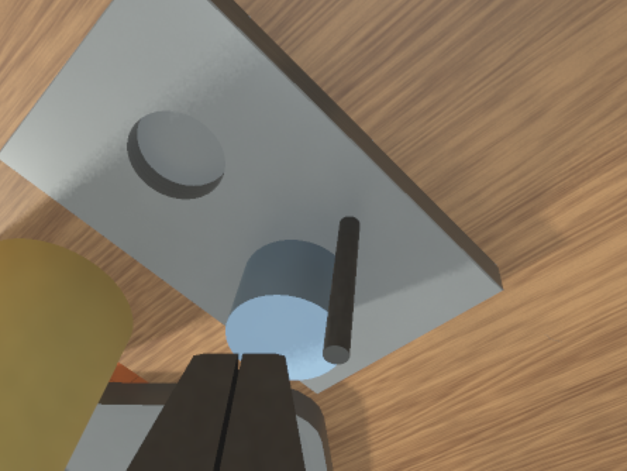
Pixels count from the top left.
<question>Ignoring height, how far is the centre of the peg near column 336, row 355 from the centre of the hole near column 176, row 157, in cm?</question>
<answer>6.3</answer>
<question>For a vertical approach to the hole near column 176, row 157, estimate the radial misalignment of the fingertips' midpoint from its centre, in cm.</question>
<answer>4.7</answer>
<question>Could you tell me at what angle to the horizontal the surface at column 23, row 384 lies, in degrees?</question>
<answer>89</answer>
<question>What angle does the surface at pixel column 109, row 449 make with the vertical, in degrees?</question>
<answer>90</answer>
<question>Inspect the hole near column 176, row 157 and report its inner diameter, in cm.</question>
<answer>3.3</answer>
